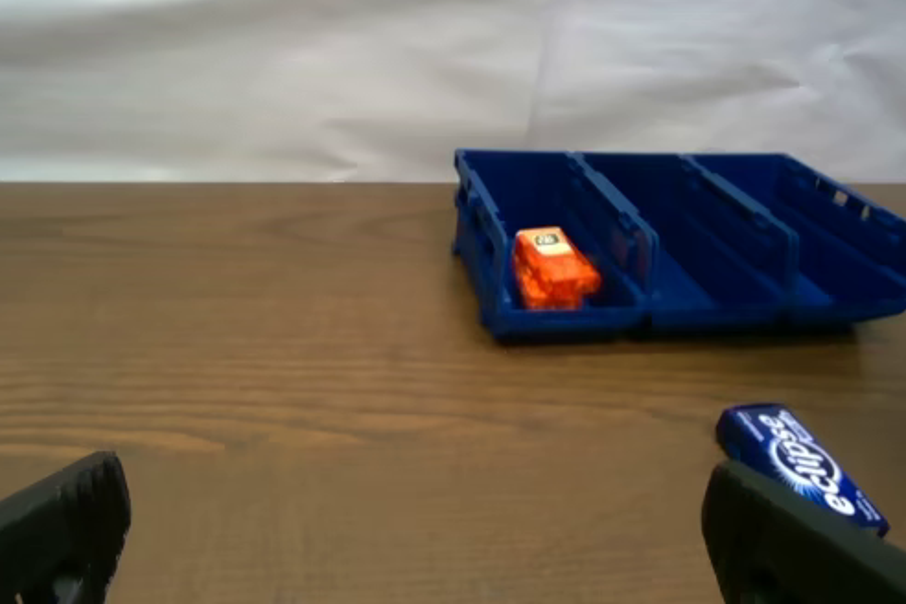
> Say how far the tool tip is from the orange candy @ x=557, y=275. (in millimeters) No need to be exact.
319 mm
> Tell me which way, left or right, the TCP should go for the blue tray @ x=730, y=242.
right
> How far from the camera would you say the blue tray @ x=730, y=242 is in millimeters? No need to be exact.
436 mm
